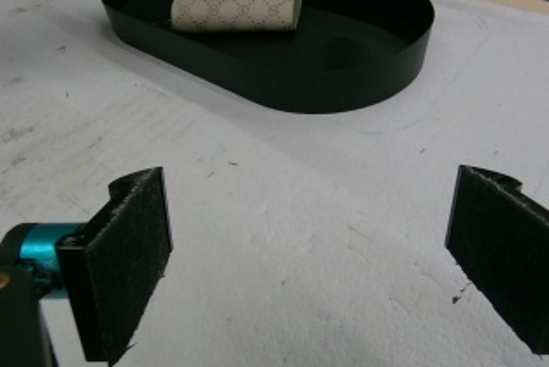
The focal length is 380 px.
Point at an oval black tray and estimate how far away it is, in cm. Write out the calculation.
Pixel: (372, 30)
Edges: (156, 56), (423, 56)
Size in pixels = 423 − 156 = 267 px
Physical size ≈ 19.5 cm
Distance from the camera = focal length × physical size ÷ size in pixels = 380 × 19.5 ÷ 267 = 27.8 cm
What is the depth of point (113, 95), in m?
0.274
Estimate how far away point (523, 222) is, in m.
0.080
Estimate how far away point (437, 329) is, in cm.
14.8
